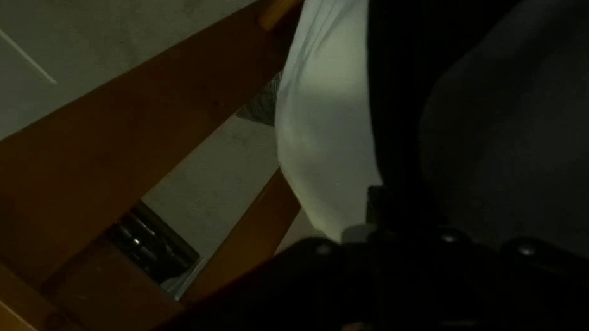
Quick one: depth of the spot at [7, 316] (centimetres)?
21.6
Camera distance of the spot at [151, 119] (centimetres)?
33.5
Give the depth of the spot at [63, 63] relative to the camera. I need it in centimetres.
127.4
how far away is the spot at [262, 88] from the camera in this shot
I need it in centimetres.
47.5
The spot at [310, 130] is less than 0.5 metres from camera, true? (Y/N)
Y
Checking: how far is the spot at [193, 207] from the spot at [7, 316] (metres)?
1.398
